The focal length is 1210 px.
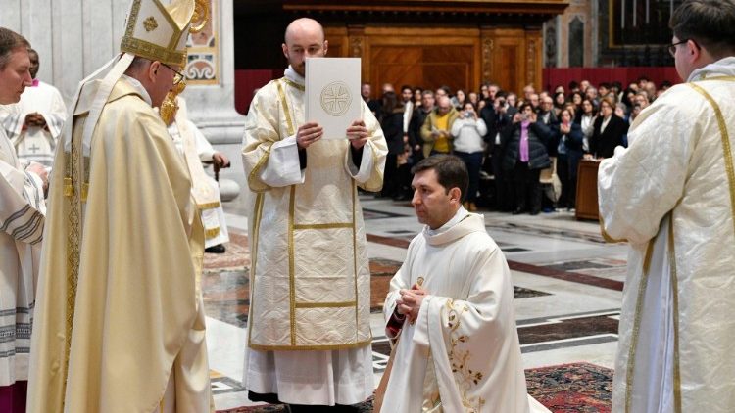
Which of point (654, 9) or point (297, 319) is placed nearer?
point (297, 319)

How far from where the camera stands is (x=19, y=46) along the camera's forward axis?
455 cm

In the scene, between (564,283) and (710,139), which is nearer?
(710,139)

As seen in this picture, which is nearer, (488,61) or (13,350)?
(13,350)

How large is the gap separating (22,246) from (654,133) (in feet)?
7.79

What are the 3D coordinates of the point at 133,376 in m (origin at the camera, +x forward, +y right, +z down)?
(3.79, -0.73, 0.53)

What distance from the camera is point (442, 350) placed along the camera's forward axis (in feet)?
13.7

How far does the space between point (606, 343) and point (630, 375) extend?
334 centimetres

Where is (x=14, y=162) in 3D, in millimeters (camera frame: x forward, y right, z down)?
(4629, -1346, -166)

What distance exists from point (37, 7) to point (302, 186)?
28.0ft

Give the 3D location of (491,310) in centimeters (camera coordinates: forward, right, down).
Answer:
(412, 42, 35)

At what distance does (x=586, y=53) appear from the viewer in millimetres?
27516

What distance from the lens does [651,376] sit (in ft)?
12.6

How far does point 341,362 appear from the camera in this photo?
17.8 ft

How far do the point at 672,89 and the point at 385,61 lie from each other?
1824cm

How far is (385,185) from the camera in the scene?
18.0 meters

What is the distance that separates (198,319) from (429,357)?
0.81 meters

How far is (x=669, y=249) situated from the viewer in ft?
12.4

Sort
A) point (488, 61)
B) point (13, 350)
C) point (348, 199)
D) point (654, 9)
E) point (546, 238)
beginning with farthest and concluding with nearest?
1. point (654, 9)
2. point (488, 61)
3. point (546, 238)
4. point (348, 199)
5. point (13, 350)

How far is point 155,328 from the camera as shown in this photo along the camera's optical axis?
3.81 m

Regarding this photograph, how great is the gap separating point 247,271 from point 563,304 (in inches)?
109

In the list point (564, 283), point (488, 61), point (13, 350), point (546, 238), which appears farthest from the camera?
point (488, 61)

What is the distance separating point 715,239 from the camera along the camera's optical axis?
371 cm
